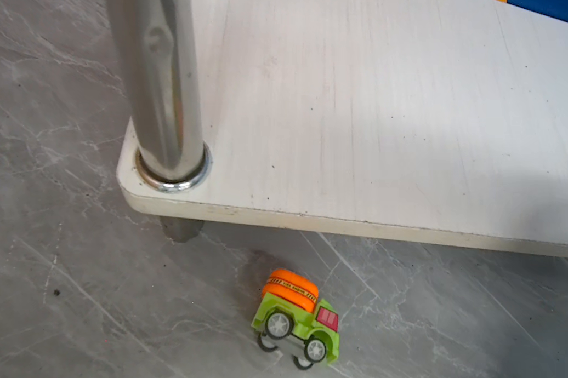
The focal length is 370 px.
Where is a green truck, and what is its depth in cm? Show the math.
Location: (296, 318)
Edges: (261, 301), (339, 342)
Apparent size = √((339 - 261)² + (342 - 301)²) = 88 px
Physical size ≈ 4.5 cm
Depth = focal length × physical size / apparent size = 370 × 4.5 / 88 = 18.9 cm
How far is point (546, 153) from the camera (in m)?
0.240
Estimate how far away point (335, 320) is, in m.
0.197
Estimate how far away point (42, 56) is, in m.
0.237
